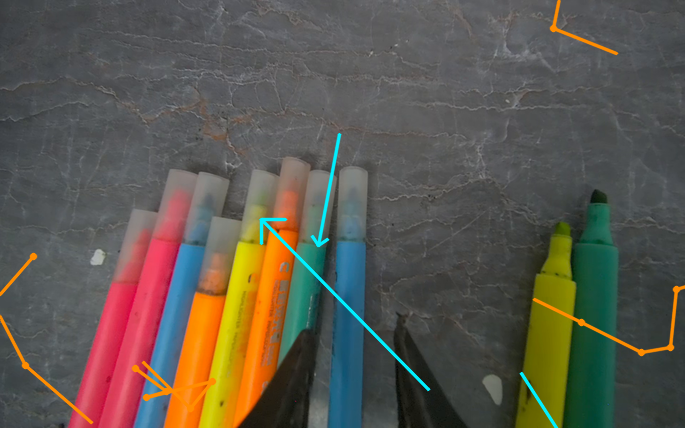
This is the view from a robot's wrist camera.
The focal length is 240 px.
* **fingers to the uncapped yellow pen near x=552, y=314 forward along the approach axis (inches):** 0.6
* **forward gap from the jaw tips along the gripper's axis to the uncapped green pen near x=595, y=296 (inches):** 0.7
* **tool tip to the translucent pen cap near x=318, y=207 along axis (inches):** 1.9
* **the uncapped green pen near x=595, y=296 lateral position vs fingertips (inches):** right by 4.4
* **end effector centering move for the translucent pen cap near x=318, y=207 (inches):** left by 0.6 / up by 1.2
